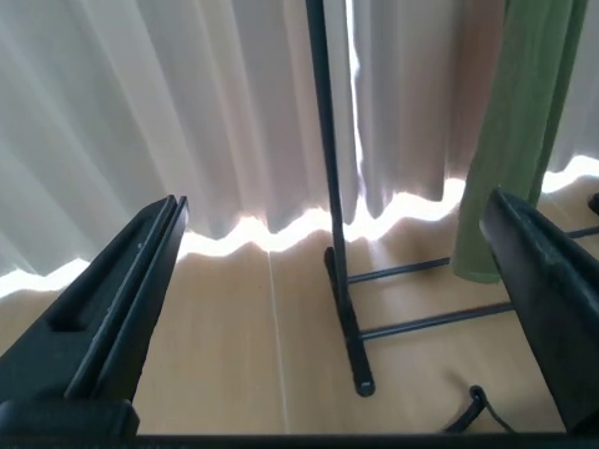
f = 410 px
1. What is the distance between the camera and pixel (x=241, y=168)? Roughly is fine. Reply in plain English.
The distance from the camera to pixel (x=241, y=168) is 101 cm.
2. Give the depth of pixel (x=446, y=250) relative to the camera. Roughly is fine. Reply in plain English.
Measured from the camera, pixel (x=446, y=250) is 103 cm away.
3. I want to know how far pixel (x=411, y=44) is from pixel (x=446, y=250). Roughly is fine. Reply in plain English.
As the crow flies, pixel (x=411, y=44) to pixel (x=446, y=250) is 50 cm.
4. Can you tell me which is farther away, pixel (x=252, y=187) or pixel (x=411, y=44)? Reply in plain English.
Seen from the camera, of pixel (x=252, y=187) and pixel (x=411, y=44) the further one is pixel (x=252, y=187).
